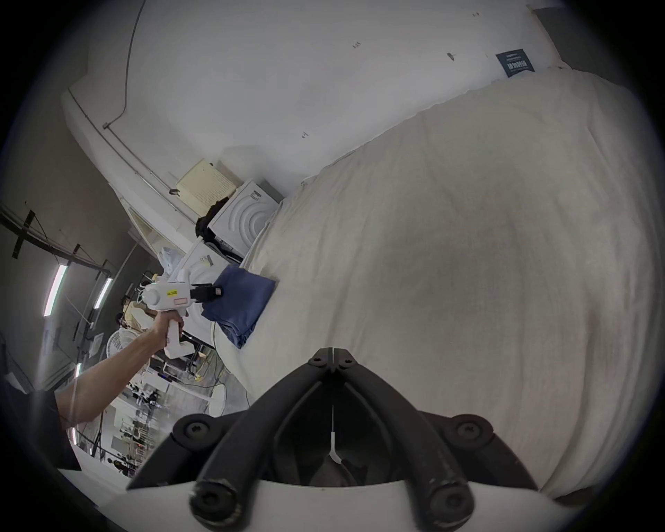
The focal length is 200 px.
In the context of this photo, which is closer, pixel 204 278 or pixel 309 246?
pixel 309 246

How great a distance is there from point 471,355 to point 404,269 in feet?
0.468

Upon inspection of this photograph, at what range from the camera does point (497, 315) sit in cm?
13.8

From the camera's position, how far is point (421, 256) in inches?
9.62

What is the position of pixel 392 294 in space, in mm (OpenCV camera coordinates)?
(77, 36, 245)

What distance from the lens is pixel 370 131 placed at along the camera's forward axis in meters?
0.938

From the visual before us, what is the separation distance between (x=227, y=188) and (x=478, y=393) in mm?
1936

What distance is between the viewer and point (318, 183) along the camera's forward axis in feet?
3.111

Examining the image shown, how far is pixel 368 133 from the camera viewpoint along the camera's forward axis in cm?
95.5

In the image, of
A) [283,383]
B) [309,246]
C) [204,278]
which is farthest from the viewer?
[204,278]

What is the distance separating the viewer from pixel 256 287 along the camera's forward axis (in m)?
0.524

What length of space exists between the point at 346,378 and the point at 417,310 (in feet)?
0.509

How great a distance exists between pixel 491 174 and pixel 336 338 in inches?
13.59

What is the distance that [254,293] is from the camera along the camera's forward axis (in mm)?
517

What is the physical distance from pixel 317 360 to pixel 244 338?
46.8 centimetres

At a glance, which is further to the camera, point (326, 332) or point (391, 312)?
point (326, 332)

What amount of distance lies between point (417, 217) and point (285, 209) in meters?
0.955

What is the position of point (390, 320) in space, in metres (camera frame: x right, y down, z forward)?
(0.070, 0.065, 0.226)

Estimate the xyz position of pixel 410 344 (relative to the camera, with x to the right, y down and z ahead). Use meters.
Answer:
(0.083, 0.083, 0.189)

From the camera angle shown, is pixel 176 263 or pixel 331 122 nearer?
pixel 331 122

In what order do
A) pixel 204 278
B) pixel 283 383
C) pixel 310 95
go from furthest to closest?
1. pixel 204 278
2. pixel 310 95
3. pixel 283 383

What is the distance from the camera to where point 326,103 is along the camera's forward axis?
86.4cm

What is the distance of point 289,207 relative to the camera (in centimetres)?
105.8
